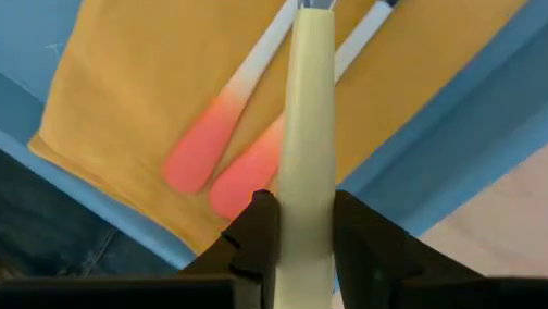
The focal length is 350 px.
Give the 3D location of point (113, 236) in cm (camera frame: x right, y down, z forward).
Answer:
(-19.4, 9.9, 42.2)

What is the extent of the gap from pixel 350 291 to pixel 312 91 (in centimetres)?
5.2

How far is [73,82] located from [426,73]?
5.28 inches

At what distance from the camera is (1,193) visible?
1.520 feet

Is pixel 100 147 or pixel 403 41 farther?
pixel 100 147

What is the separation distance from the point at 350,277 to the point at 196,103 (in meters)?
0.085

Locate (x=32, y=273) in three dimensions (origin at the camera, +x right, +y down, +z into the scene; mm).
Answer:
(-340, 167, 485)

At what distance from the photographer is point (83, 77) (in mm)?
137

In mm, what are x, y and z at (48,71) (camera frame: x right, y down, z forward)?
(-104, -38, 157)

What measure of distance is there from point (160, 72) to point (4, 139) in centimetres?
8.8

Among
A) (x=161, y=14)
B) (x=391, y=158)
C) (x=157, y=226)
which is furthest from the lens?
(x=157, y=226)

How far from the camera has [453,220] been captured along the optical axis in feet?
0.500

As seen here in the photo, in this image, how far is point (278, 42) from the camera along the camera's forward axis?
11.8 cm

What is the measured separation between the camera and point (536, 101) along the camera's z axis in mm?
107

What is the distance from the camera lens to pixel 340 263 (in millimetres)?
88

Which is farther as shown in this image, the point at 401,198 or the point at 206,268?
the point at 401,198

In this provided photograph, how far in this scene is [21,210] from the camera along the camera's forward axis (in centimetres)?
45.7

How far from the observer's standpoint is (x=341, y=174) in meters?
0.146

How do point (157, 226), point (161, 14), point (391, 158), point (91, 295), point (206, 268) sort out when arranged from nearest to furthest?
1. point (91, 295)
2. point (206, 268)
3. point (161, 14)
4. point (391, 158)
5. point (157, 226)

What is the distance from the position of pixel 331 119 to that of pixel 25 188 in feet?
1.577

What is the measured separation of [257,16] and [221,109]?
0.121 feet

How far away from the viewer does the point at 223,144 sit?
0.141 metres

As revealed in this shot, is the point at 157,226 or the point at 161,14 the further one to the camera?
the point at 157,226
